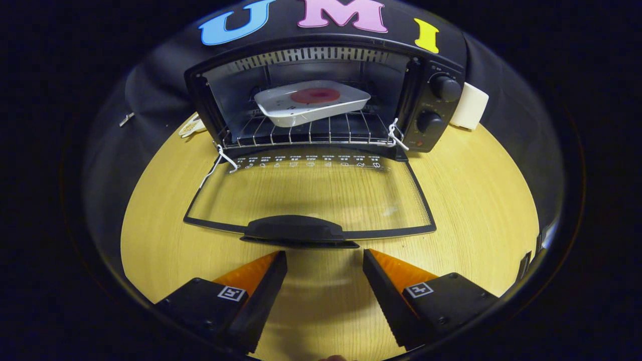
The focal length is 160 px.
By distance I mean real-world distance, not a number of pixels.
The straight-line distance between the spot at pixel column 414, row 290 and the spot at pixel column 419, row 97 is 20.7 cm.
The distance from the camera to the spot at pixel column 414, row 290 is 6.1 cm.
The spot at pixel column 199, row 233 and the spot at pixel column 451, row 252 are 33.9 cm apart.
The range offset of the spot at pixel column 199, row 233 beyond the spot at pixel column 451, row 252 is 2.7 cm.
From the look of it, the spot at pixel column 270, row 188 is 21.3 cm from the camera.
The spot at pixel column 419, row 97 appears at a camera distance of 13.8 cm.
The distance separating the spot at pixel column 270, row 188 and the spot at pixel column 326, row 247 is roughly 11.6 cm.
